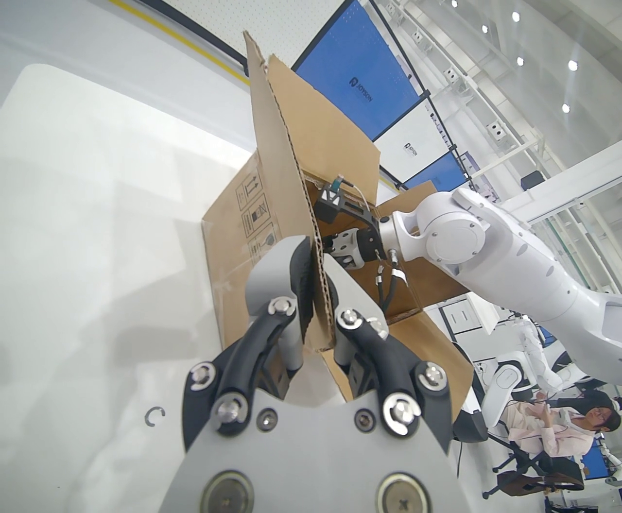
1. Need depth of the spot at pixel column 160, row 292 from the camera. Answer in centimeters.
28.2
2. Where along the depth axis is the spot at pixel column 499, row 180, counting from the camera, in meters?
5.223
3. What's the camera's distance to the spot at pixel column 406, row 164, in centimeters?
359.8
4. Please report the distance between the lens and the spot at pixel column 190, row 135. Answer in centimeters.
42.5
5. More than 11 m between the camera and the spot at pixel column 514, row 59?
nope
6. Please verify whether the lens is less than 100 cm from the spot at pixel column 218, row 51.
nope
